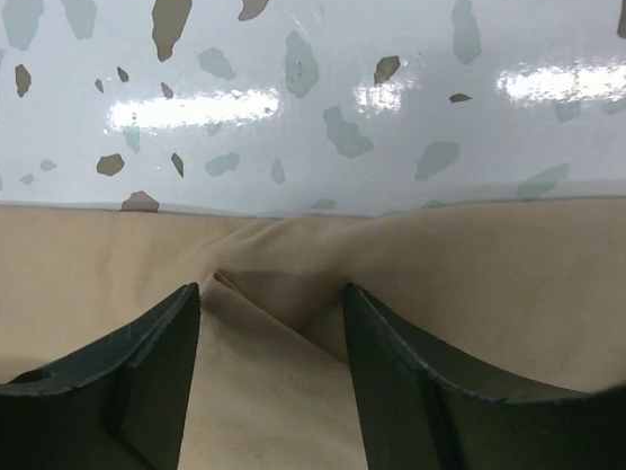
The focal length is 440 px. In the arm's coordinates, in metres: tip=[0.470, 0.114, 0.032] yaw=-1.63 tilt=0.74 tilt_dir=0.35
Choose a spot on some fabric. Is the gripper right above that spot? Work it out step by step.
Fabric: pixel (11, 286)
Going straight down, the gripper lands at: (272, 294)
Offset right in the image ≈ -0.139 m
Offset up in the image ≈ -0.016 m
Image right, in the arm's axes = (cos(yaw), sin(yaw)) = (cos(-1.63), sin(-1.63)) = (-0.059, -0.998)
Image up, in the arm's axes = (-sin(yaw), cos(yaw)) = (0.998, -0.059)
Move = offset right × image right + offset up × image up = -0.139 × (-0.059, -0.998) + (-0.016) × (0.998, -0.059) = (-0.008, 0.140) m
Target = tip + move = (0.470, 0.114) + (-0.008, 0.140) = (0.462, 0.254) m
Length of the move = √((-0.008)² + 0.140²) = 0.140 m
Lined up (within 0.02 m)? 0.140 ≥ 0.02, so no
